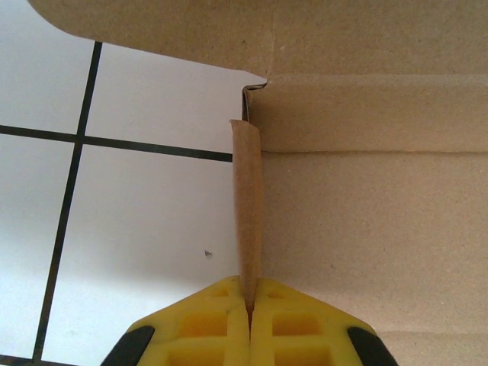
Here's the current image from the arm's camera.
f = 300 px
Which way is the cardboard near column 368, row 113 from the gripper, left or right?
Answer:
Right.
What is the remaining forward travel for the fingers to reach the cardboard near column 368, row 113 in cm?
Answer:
4.6 centimetres.
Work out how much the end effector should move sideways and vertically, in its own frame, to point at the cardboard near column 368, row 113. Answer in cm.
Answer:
Right by 4.7 centimetres, up by 4.5 centimetres.
